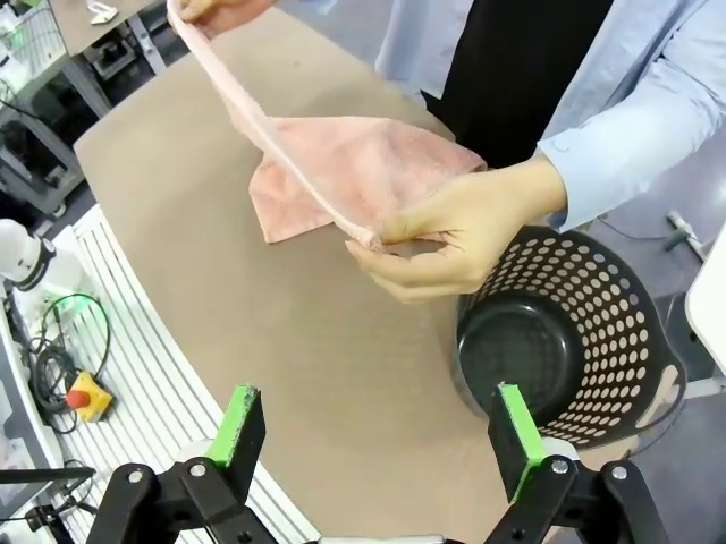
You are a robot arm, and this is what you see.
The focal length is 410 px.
Estimate depth: pixel (260, 95). Answer in a sentence.
=> Seen from the camera, pixel (260, 95) lies at a depth of 748 millimetres.
Pixel (354, 59) and pixel (260, 95): distance? Answer in a sentence.
=> The distance of pixel (354, 59) from pixel (260, 95) is about 208 millimetres.
I want to know how far pixel (354, 59) is from the camera. Answer in a sentence.
=> In camera coordinates, pixel (354, 59) has a depth of 768 millimetres.
what depth is pixel (153, 459) at
Answer in a sentence.
=> Pixel (153, 459) sits 675 millimetres from the camera.
the depth at pixel (323, 339)? Answer in a sentence.
=> The distance from the camera to pixel (323, 339) is 590 millimetres.
depth of pixel (432, 451)
Answer in a sentence.
=> From the look of it, pixel (432, 451) is 530 millimetres from the camera.
how far away is pixel (474, 376) from the camera in this shot
Answer in a sentence.
=> Pixel (474, 376) has a depth from the camera of 560 millimetres.
